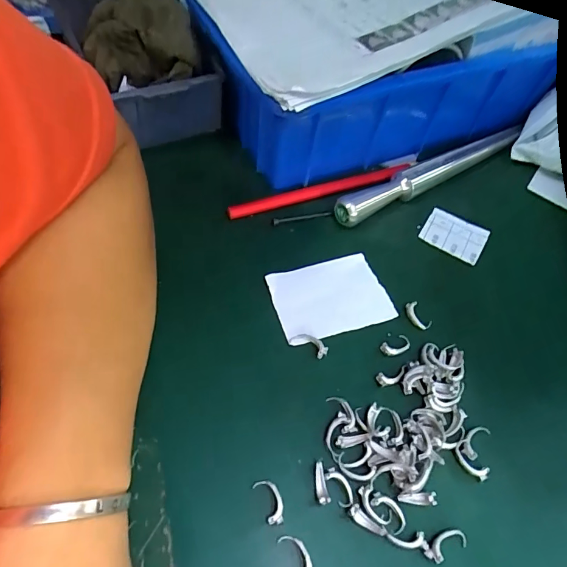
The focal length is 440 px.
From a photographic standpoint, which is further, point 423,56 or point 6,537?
point 423,56

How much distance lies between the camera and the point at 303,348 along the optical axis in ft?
0.893

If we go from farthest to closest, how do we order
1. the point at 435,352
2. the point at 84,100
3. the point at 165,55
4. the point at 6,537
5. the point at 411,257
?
the point at 165,55
the point at 411,257
the point at 435,352
the point at 84,100
the point at 6,537

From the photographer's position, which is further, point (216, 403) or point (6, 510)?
point (216, 403)

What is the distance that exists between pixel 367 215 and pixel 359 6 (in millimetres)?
144

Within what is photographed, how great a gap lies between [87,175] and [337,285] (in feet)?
0.548

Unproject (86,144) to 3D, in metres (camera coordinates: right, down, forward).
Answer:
(-0.091, -0.064, 0.201)

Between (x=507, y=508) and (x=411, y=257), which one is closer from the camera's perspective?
(x=507, y=508)

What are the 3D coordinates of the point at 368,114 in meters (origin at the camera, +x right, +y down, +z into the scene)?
(0.058, -0.115, 0.297)

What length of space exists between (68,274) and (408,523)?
21.1 cm

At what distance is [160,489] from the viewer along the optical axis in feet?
0.734

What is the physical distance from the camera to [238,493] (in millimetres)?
225

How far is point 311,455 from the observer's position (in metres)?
0.237

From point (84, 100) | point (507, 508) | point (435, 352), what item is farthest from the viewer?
point (435, 352)

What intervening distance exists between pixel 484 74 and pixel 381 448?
27.1 centimetres

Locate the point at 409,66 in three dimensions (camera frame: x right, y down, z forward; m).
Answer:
(0.080, -0.138, 0.277)

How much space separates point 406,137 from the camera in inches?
13.42

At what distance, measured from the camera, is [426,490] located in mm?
230

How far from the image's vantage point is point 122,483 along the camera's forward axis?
0.194 m

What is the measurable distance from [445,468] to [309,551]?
0.279 ft

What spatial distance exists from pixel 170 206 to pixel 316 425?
187 millimetres

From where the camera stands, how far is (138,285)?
24.1 cm

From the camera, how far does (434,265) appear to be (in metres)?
0.316
